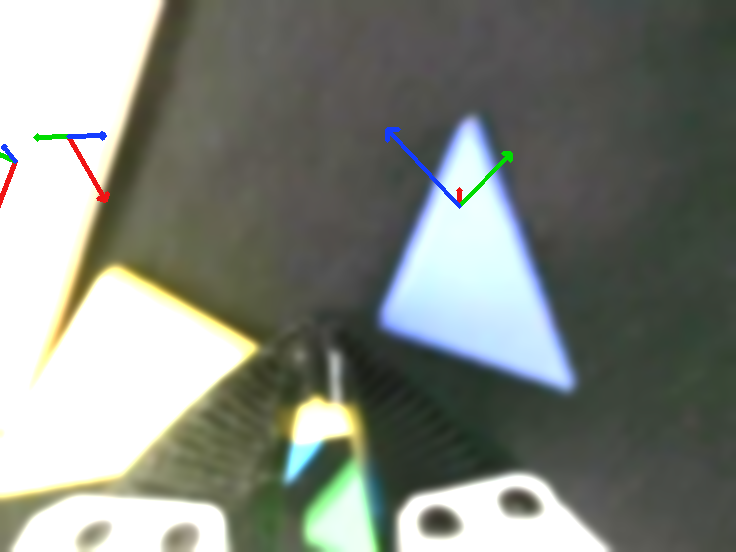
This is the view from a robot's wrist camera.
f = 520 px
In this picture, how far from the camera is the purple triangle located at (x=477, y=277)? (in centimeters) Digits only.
11.3

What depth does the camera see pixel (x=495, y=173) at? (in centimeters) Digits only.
11.4

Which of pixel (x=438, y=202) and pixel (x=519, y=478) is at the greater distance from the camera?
pixel (x=438, y=202)

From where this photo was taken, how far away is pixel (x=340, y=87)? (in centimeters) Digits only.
10.6

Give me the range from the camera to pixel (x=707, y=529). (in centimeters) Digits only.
15.3

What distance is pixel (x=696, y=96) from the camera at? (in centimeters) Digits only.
11.1

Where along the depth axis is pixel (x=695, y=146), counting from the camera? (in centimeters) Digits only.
11.5

